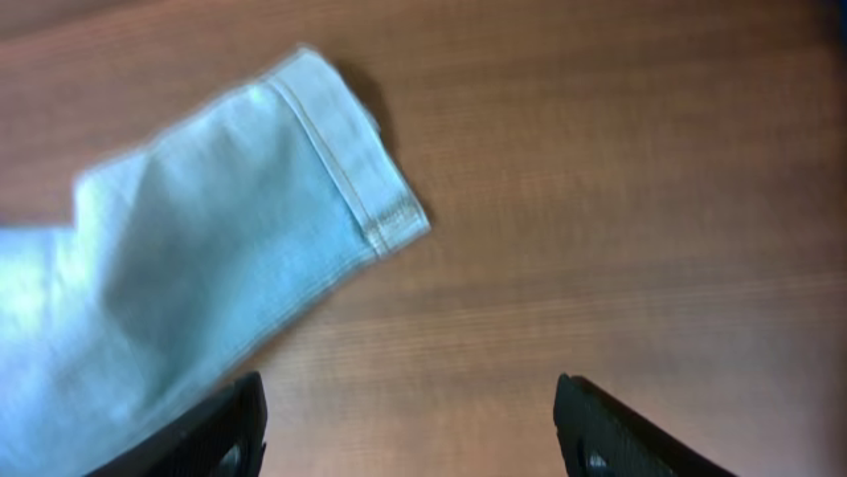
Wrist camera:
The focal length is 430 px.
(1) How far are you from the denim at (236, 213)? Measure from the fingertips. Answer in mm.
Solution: About 182 mm.
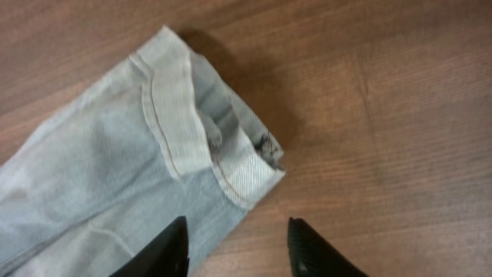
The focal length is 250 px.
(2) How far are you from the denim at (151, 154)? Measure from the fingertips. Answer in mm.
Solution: About 99 mm.
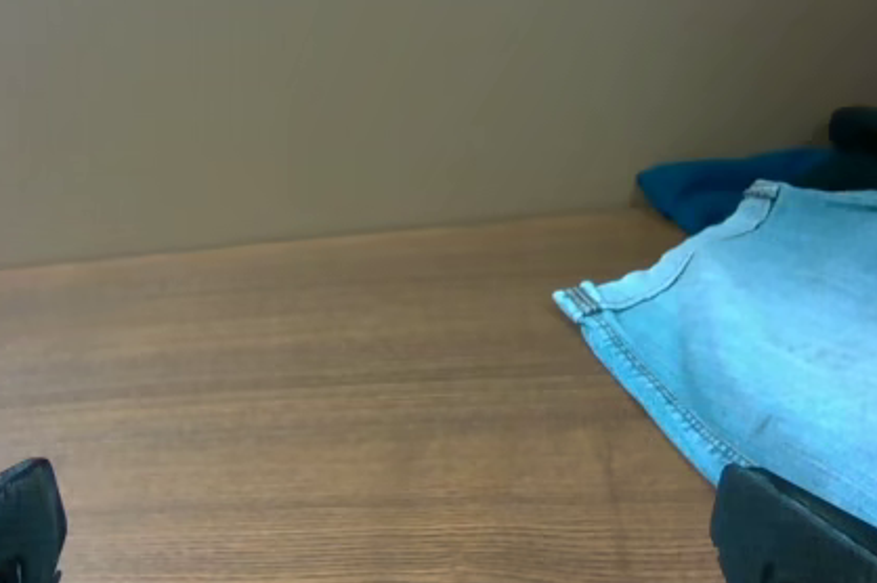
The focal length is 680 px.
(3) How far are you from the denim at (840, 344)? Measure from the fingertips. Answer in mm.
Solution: About 340 mm.
